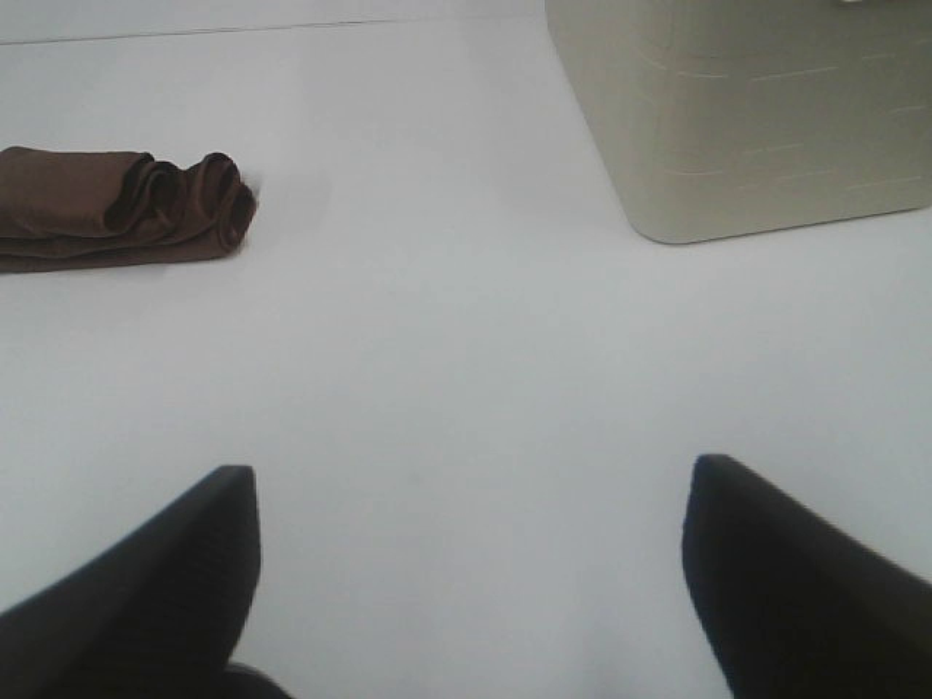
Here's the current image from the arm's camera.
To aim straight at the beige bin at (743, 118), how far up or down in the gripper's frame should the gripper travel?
0.034 m up.
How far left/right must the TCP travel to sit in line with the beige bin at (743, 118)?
0.158 m to the right.
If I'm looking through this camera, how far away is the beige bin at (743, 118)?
0.401 m.
